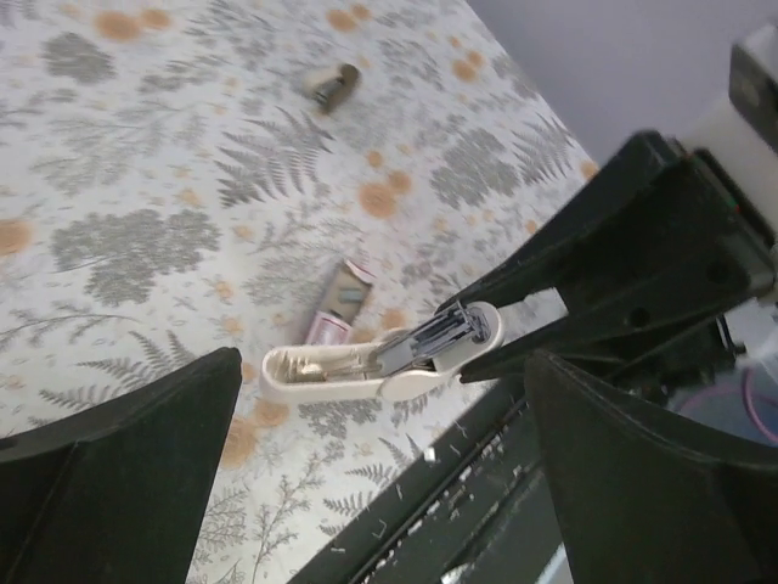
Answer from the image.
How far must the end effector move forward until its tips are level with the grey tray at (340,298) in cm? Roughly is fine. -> 21 cm.
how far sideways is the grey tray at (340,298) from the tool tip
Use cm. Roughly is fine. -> Left: 5 cm.
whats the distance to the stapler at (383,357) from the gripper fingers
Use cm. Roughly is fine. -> 8 cm.
